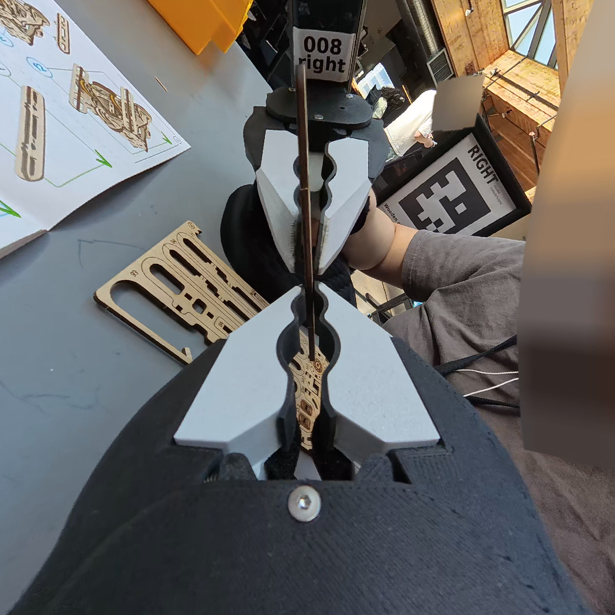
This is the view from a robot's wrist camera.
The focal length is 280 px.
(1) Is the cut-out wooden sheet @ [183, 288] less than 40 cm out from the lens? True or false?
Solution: true
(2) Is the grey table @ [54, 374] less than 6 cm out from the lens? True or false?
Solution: false
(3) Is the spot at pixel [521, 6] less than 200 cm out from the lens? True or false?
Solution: false
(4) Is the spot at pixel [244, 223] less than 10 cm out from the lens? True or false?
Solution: false
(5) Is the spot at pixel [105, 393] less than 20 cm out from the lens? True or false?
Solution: true
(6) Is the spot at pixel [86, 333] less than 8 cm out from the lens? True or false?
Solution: false
